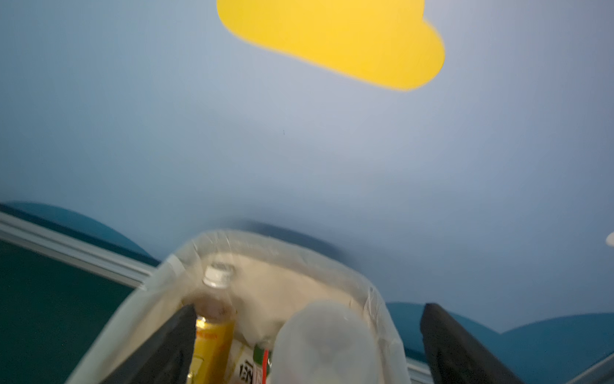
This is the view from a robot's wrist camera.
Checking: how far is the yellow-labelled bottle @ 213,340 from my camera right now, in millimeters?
The depth is 275 mm.
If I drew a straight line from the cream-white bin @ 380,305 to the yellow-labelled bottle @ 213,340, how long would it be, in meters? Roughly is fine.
That's roughly 0.18 m.
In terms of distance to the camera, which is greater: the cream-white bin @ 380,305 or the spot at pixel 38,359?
The spot at pixel 38,359 lies farther out.
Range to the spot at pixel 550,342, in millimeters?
Close to 417 mm.
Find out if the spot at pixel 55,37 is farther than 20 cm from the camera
Yes.
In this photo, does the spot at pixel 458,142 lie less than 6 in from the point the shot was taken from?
No.
